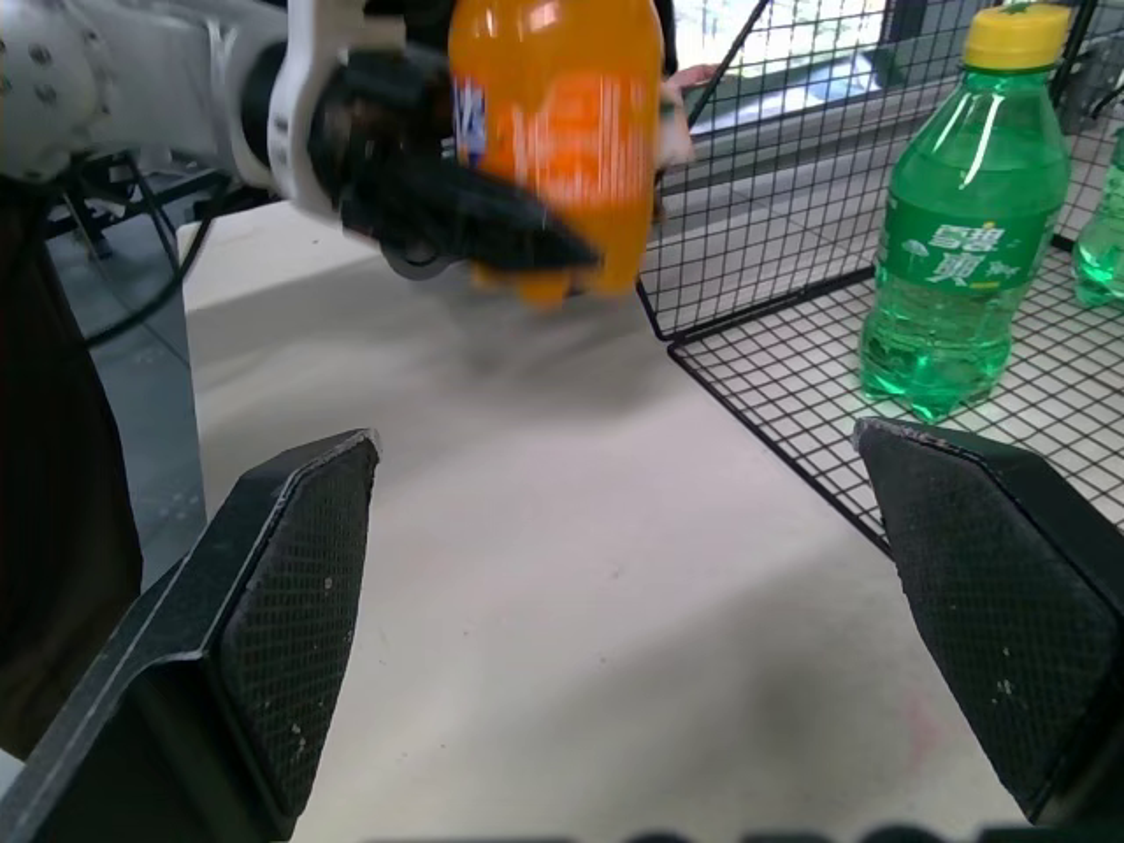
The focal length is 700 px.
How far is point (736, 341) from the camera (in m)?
0.363
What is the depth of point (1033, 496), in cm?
6.9
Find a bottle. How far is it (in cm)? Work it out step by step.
Pixel: (980, 180)
Endpoints: (891, 177), (1050, 234)
Size in the image = sqrt((1050 - 891)^2 + (234 - 177)^2) = 169 px
True size: about 6.0 cm
Distance = focal length * true size / size in the image = 700 * 6.0 / 169 = 24.9 cm
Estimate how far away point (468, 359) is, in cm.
36.8
